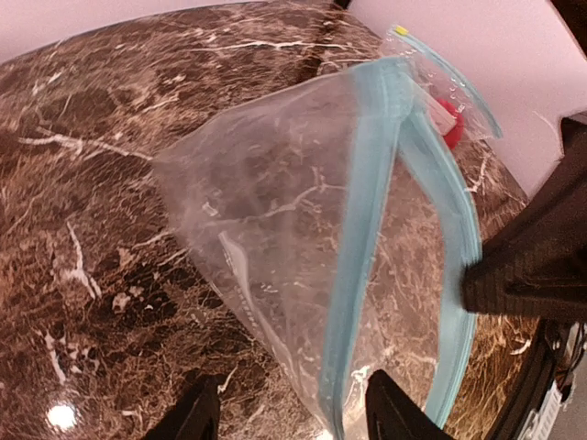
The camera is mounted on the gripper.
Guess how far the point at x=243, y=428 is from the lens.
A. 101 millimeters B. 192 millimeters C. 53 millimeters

B

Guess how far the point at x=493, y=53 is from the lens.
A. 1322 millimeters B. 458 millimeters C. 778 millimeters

B

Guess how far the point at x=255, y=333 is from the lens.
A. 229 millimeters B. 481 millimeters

A

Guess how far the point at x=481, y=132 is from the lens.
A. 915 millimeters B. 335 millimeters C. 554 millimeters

B

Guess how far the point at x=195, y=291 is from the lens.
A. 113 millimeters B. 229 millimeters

B

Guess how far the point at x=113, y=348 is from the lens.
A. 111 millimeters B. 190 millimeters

B

